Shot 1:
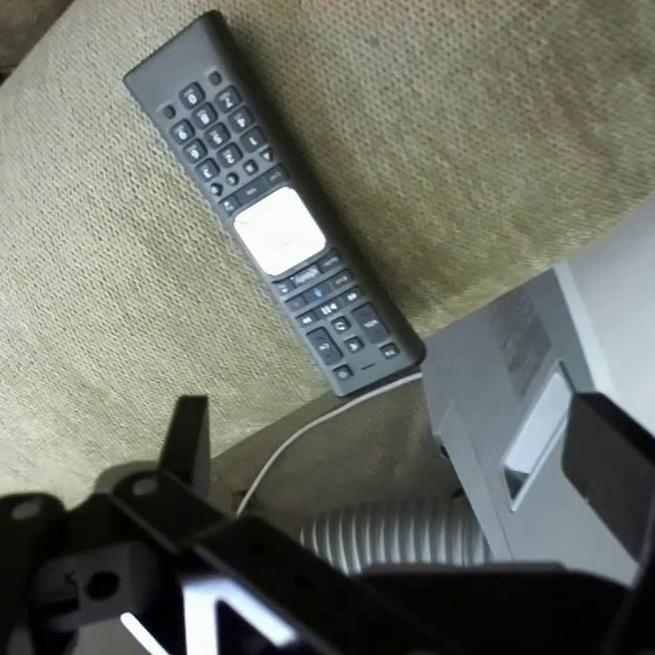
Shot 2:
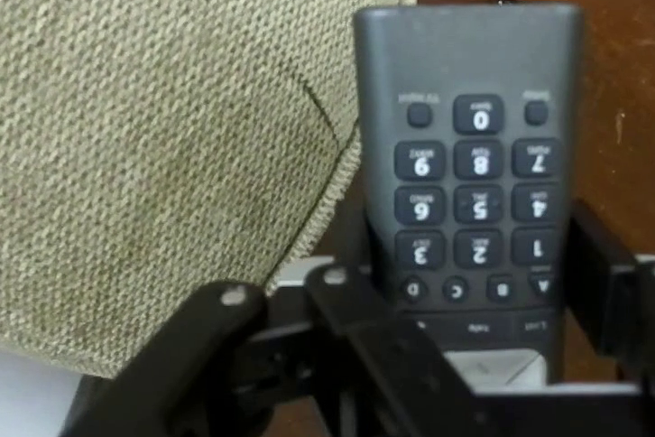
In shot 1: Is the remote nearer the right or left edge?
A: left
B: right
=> A
